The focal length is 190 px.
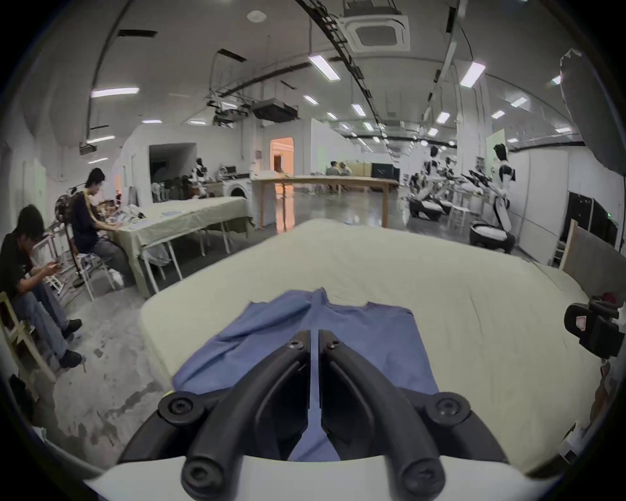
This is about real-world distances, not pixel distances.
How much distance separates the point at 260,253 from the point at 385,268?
19.46 inches

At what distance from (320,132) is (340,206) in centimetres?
403.2

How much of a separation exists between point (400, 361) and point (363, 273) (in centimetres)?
34.3

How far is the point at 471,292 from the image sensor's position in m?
0.444

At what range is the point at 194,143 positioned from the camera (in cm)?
491.2

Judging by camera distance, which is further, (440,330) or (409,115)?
(409,115)

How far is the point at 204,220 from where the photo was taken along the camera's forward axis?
1307 millimetres

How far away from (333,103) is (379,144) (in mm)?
2620

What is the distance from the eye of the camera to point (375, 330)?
344 millimetres

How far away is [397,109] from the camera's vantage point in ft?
19.287

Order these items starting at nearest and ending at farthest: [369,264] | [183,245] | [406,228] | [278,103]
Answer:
[369,264] < [183,245] < [406,228] < [278,103]

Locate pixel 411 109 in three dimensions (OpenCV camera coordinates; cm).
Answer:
(416.7, -601.6, 561.0)

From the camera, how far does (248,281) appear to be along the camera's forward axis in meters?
0.548

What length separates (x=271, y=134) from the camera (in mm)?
6601

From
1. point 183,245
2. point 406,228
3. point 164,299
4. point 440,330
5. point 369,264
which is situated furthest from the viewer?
point 406,228

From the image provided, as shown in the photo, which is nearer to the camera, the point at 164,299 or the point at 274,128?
the point at 164,299

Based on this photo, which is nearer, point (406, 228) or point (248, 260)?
point (248, 260)

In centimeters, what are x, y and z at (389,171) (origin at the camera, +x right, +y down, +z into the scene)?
(314.2, -328.4, 676.5)

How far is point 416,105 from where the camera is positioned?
5392mm

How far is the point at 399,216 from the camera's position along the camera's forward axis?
11.869ft

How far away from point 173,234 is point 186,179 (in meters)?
5.308

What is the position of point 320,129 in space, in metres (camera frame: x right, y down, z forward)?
(0.307, -4.847, 6.374)

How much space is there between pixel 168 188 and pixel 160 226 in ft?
18.603
